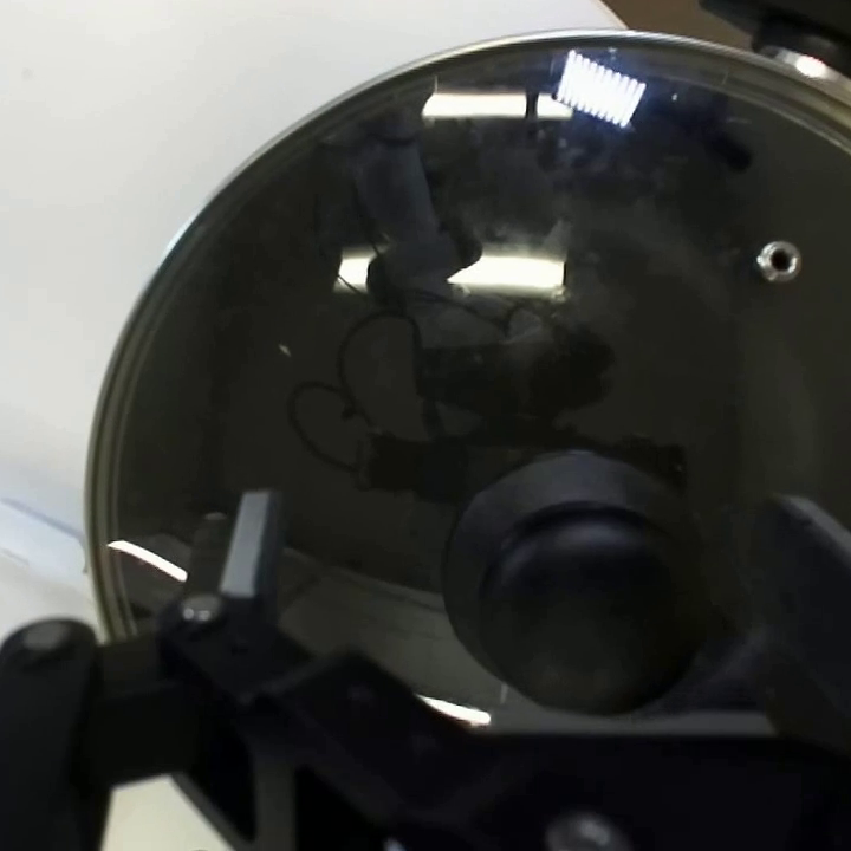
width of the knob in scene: 0.05 metres
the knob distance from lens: 0.18 metres
